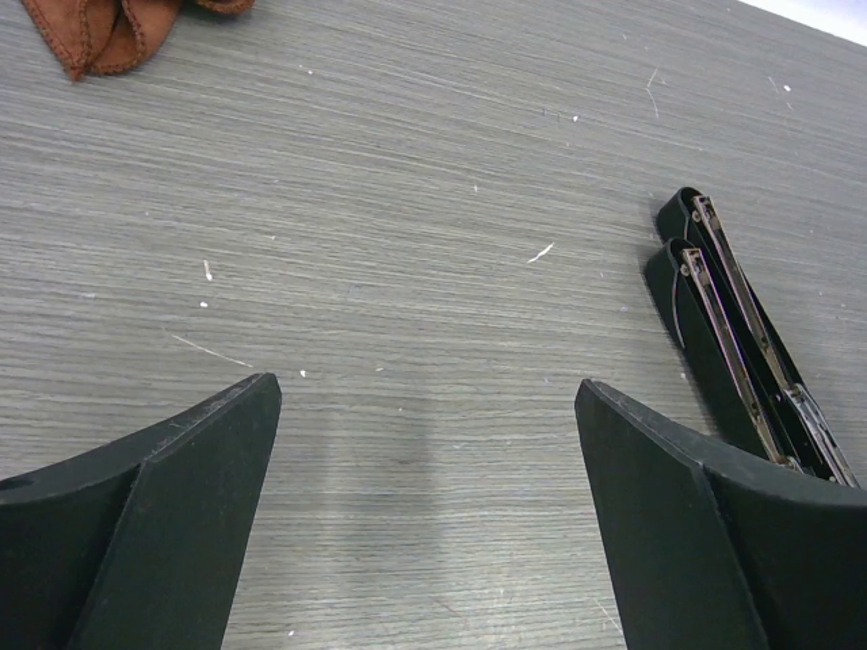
Operator: What advance is still needed to bring the fingertips level with the rust-brown cloth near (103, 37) in cm? Just the number.
Robot: 19.7
Operator: Give the horizontal offset in the image from the fingertips to the rust-brown cloth. [cm] Just the number. Positive means right.
Robot: -16.4
